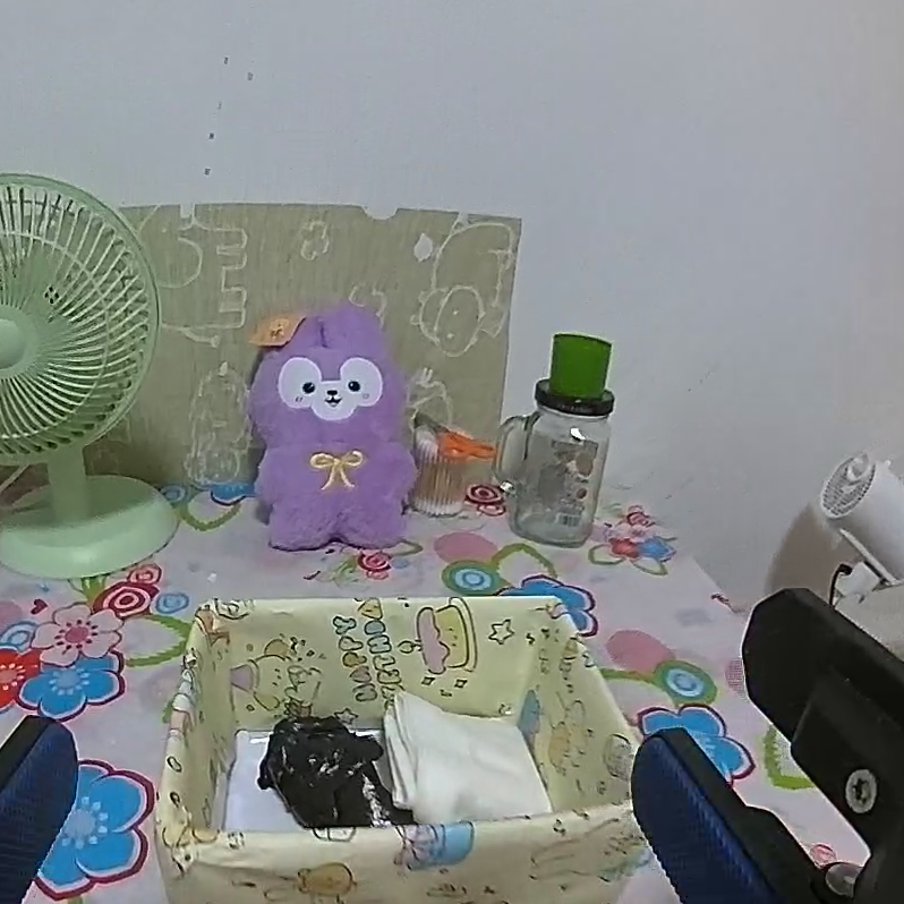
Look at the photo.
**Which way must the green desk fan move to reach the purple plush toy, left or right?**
Right

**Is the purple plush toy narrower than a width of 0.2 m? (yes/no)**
Yes

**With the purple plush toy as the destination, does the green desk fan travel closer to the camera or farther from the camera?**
Farther

